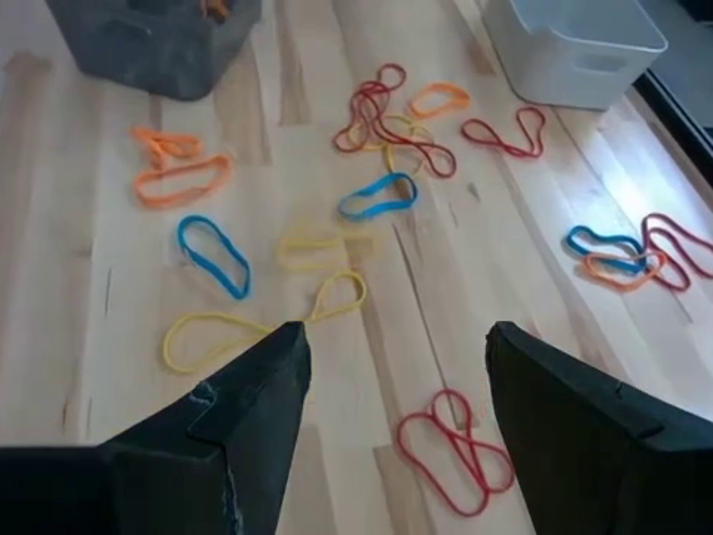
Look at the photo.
Pixel (441, 238) closer than pixel (173, 425)?
(A) No
(B) Yes
(A)
Pixel (502, 36) closer than pixel (217, 131)?
(A) Yes
(B) No
(B)
Has pixel (425, 165) got more than 63 centimetres of space between it and the camera?
(A) Yes
(B) No
(B)
Give the depth of pixel (327, 156) relative to the camera.
(A) 77.1 centimetres
(B) 42.0 centimetres
(B)
What is the Euclidean distance between pixel (425, 165) and pixel (0, 75)?
(A) 10.5 centimetres
(B) 5.6 centimetres
(C) 37.1 centimetres
(D) 19.7 centimetres
(C)
How far does the camera sit from pixel (0, 75)?
(A) 18.4 centimetres
(B) 40.3 centimetres
(C) 88.4 centimetres
(D) 193.9 centimetres
(B)
Let me check the distance from pixel (173, 425) to pixel (502, 36).
(A) 266.8 centimetres
(B) 58.9 centimetres
(C) 125.4 centimetres
(B)
